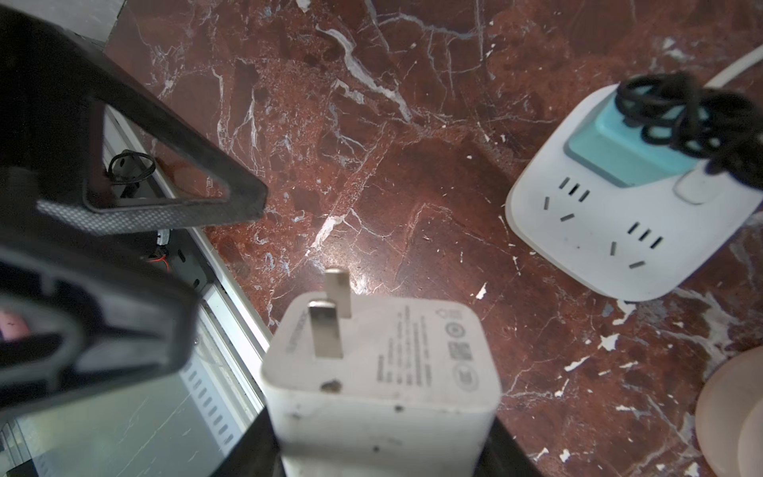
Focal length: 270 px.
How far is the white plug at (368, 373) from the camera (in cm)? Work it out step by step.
Real span ~ 5.4 cm
Opposite edges: (260, 373), (497, 373)
Span in pixels = 497 - 260 = 237 px
Distance = focal length * real span / span in pixels = 270 * 5.4 / 237 = 6.2 cm
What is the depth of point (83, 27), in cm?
39.0
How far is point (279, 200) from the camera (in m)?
0.27
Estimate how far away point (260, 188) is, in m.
0.11
